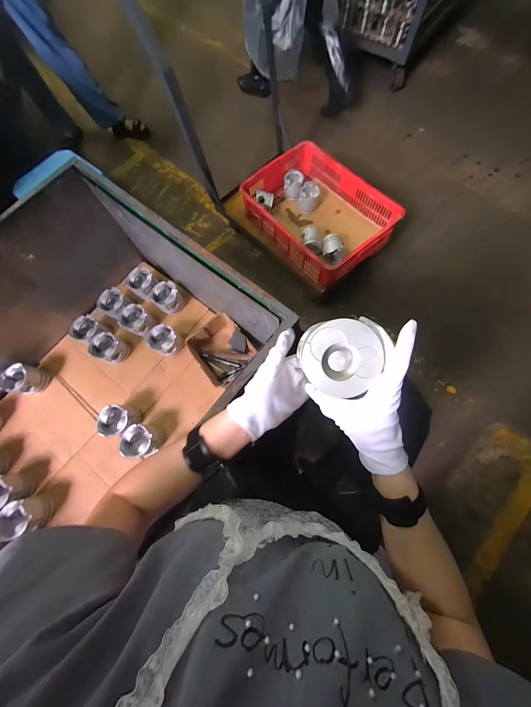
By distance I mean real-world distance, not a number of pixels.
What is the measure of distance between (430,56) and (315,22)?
0.976m

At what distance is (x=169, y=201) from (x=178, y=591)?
1761mm

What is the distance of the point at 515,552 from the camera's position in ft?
3.025

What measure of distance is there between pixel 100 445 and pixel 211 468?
667 millimetres

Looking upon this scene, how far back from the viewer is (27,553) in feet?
0.700

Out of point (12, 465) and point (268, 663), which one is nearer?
point (268, 663)

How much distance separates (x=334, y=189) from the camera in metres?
1.168

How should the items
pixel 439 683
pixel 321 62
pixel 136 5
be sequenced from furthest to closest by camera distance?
pixel 321 62
pixel 136 5
pixel 439 683

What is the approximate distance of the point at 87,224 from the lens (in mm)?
744

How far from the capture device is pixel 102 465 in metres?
0.767

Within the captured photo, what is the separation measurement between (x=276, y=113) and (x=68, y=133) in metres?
1.273

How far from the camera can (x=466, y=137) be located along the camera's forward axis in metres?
1.529

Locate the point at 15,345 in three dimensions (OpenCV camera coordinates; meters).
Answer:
(-0.822, -0.027, 0.815)

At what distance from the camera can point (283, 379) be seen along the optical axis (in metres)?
0.347

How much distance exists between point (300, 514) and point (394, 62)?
239.4cm

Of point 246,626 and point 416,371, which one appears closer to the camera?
point 246,626

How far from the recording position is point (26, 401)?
0.821m

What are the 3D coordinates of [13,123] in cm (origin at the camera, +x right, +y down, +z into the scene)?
(-92.9, -84.6, 91.1)

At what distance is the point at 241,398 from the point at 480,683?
335mm

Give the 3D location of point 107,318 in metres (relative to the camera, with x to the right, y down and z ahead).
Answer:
(-0.592, -0.130, 0.925)

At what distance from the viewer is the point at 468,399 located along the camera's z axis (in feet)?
3.524

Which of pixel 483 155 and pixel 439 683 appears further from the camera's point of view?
pixel 483 155

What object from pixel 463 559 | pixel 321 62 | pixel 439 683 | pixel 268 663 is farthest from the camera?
pixel 321 62
